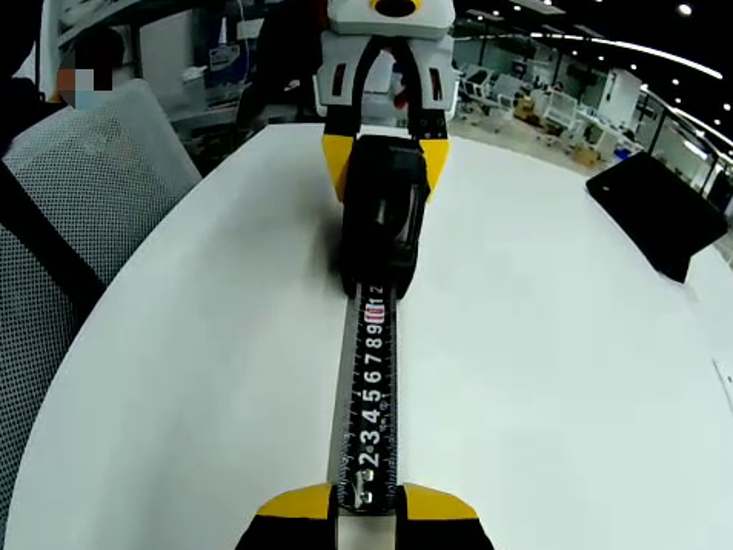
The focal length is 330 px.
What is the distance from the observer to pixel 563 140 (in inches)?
135.90

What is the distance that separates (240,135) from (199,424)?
1067mm

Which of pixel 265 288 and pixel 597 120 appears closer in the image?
pixel 265 288

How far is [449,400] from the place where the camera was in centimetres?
15.3

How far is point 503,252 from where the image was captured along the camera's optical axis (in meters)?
0.260

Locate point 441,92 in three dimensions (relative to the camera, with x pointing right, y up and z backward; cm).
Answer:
(5.1, 13.0, -19.9)

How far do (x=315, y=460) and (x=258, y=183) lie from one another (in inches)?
11.02

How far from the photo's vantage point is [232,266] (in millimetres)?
217

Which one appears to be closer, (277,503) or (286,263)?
(277,503)

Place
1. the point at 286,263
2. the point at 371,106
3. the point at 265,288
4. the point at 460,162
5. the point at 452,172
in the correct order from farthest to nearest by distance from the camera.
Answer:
the point at 371,106 → the point at 460,162 → the point at 452,172 → the point at 286,263 → the point at 265,288

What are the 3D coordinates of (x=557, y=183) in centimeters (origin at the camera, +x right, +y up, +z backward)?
(29.6, 15.5, -43.8)

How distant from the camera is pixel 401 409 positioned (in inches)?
5.79

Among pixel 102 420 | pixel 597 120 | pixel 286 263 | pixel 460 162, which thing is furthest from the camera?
pixel 597 120

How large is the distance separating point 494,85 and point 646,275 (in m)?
4.581

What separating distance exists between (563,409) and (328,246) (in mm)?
194

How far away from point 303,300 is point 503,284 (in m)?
0.143

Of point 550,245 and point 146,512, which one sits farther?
point 550,245

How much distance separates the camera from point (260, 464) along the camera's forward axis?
119 mm

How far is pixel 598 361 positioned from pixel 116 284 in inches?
14.08

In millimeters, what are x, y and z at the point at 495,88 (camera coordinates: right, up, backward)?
(1738, 2661, -3731)

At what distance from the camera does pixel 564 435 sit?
13.8 centimetres

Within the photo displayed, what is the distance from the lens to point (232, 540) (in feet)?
0.298

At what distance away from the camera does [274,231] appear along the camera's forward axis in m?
0.252
